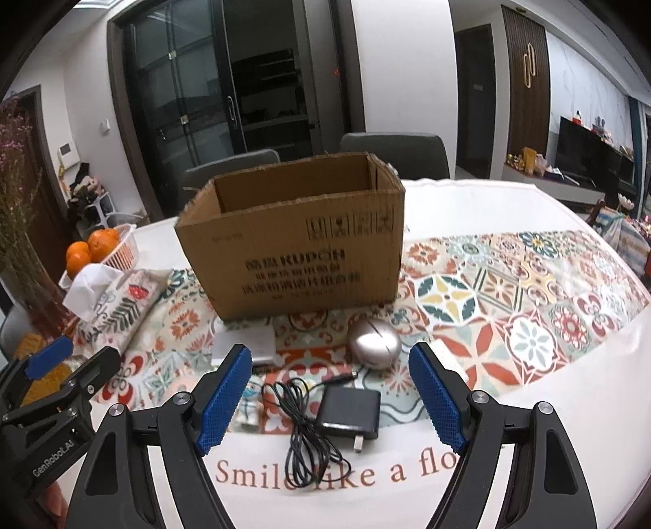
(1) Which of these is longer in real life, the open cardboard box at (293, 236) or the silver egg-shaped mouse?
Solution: the open cardboard box
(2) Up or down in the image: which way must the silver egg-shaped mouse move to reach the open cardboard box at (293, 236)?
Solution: up
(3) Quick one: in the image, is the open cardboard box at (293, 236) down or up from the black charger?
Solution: up
